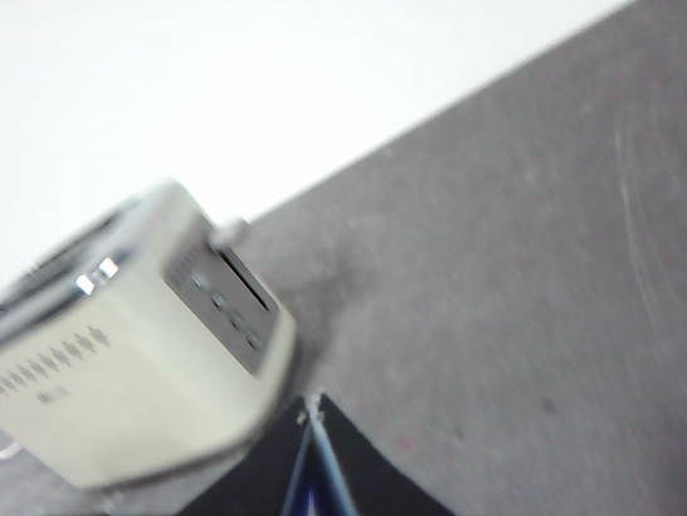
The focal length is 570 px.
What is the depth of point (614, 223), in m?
0.390
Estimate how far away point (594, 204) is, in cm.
41.9
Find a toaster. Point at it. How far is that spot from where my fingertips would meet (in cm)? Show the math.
Where the fingertips would meet: at (316, 436), depth ~ 12.3 cm
Toaster: at (132, 358), depth ~ 38.6 cm
Ahead = object depth - fingertip depth = 38.6 - 12.3 = 26.3 cm
Right of the fingertips ~ -12.3 cm
Down from the fingertips ~ 1.0 cm
Total distance = sqrt(ahead**2 + right**2 + down**2) = sqrt(26.3**2 + (-12.3)**2 + 1.0**2) = 29.1 cm
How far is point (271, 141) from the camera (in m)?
0.808
